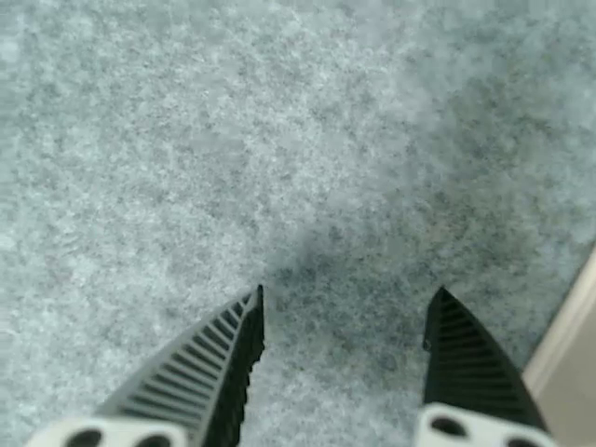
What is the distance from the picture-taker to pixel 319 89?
13.0 centimetres

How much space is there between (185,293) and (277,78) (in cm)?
7.9

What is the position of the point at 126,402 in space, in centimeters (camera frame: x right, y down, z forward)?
(-3.1, 3.5, 8.1)

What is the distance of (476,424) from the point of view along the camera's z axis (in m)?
0.075

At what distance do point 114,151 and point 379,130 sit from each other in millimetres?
85

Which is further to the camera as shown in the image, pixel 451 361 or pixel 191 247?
pixel 191 247

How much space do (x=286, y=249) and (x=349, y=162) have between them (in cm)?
3.6

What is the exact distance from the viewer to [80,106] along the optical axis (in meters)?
0.133

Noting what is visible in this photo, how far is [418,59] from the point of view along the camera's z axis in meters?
0.127

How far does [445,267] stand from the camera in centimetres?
14.3

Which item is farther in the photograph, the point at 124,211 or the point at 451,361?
the point at 124,211

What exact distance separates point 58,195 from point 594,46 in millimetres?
173

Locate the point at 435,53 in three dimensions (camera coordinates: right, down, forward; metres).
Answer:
(0.043, -0.050, 0.126)

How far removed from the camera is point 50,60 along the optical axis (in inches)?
5.09

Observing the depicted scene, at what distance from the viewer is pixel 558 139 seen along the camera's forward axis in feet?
0.432

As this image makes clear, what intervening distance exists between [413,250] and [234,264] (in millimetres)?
61

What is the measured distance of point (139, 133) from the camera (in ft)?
0.442

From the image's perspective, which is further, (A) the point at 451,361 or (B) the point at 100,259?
(B) the point at 100,259

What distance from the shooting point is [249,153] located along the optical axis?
0.136m

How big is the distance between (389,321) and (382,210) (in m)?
0.040

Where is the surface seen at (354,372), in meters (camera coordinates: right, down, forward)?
(0.023, 0.055, 0.154)
